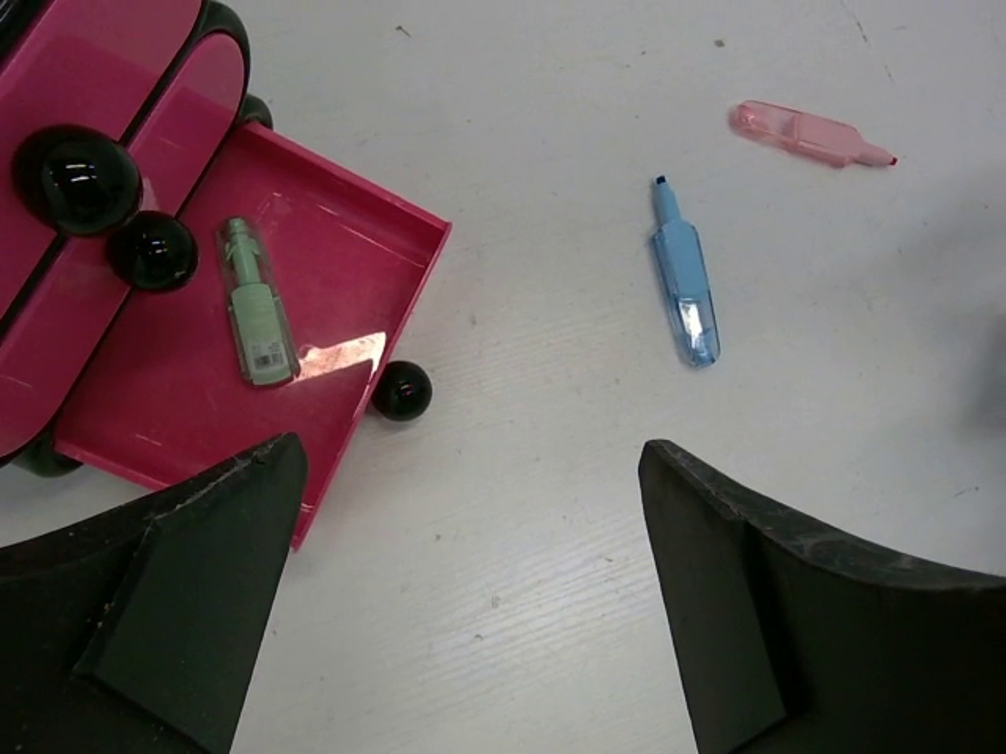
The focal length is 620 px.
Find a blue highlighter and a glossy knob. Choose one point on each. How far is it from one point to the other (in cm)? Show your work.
Blue highlighter: at (676, 242), depth ~ 35.9 cm
Glossy knob: at (79, 184), depth ~ 16.8 cm
Difference across the image ~ 22.3 cm
Depth difference = 35.9 - 16.8 = 19.1 cm
Distance = sqrt(difference across the image**2 + depth difference**2) = sqrt(22.3**2 + 19.1**2) = 29.4 cm
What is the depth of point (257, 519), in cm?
12.4
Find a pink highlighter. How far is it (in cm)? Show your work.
Pixel: (815, 137)
Edge pixels: (807, 156), (820, 117)
Size in pixels = sqrt((820 - 807)**2 + (156 - 117)**2) = 41 px
Actual size ~ 2.7 cm
Depth = focal length * actual size / size in pixels = 620 * 2.7 / 41 = 40.8 cm
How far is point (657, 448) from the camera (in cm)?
13.8
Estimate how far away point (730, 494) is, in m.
0.10
